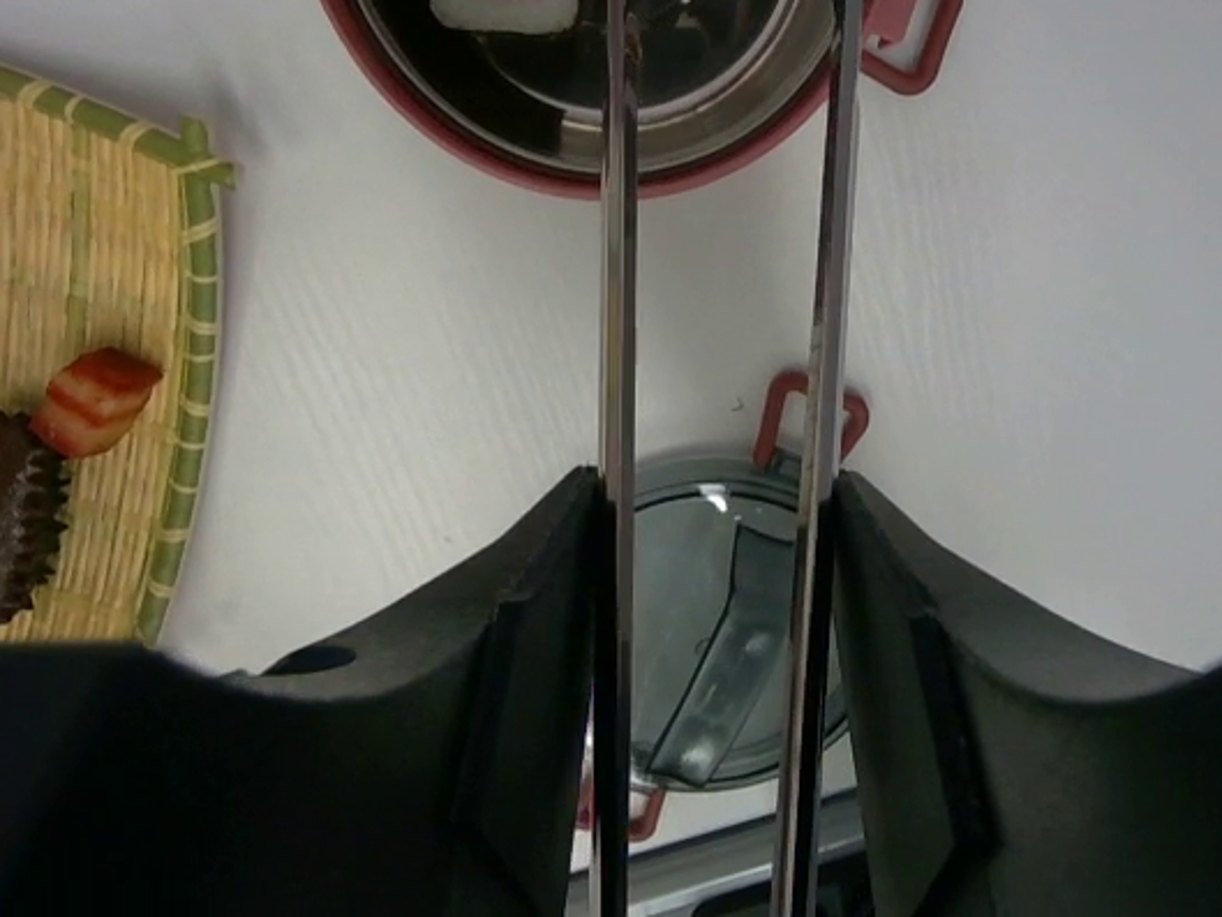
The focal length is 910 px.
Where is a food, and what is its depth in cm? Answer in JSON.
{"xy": [98, 396], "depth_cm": 27.6}
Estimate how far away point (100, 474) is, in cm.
30.5
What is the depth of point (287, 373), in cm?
30.7
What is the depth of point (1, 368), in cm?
29.2
